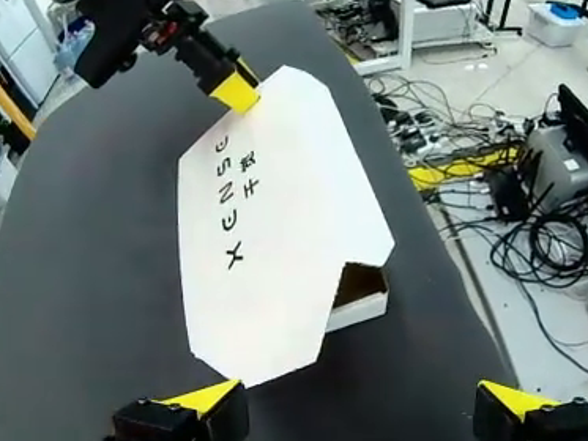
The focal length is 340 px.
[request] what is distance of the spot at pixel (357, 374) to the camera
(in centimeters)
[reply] Approx. 21.8 cm
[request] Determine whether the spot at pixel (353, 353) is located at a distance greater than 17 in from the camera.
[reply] No
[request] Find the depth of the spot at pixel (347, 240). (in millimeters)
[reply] Approx. 165 mm
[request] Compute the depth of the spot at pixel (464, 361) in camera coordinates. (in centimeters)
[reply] Approx. 20.3 cm
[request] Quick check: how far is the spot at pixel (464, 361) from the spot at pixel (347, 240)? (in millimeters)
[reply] Approx. 137 mm
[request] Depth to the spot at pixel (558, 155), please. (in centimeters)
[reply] Approx. 75.1 cm
